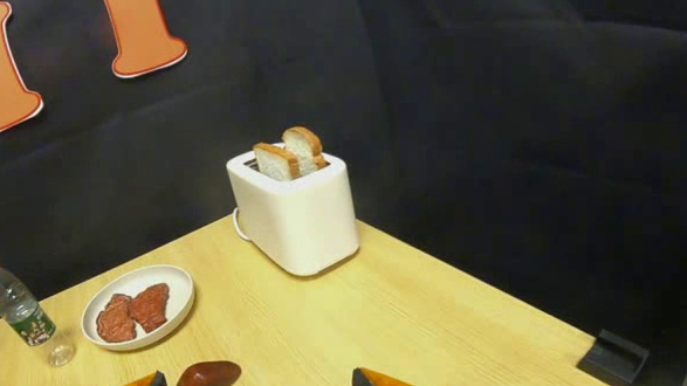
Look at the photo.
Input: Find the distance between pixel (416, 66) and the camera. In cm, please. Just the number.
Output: 86.7
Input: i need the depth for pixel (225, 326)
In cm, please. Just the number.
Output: 44.1
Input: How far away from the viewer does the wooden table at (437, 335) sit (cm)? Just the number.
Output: 37.7
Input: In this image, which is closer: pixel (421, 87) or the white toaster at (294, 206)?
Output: white toaster at (294, 206)
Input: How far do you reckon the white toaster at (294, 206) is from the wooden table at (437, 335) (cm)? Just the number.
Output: 24.4
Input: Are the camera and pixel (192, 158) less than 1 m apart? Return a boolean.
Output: True
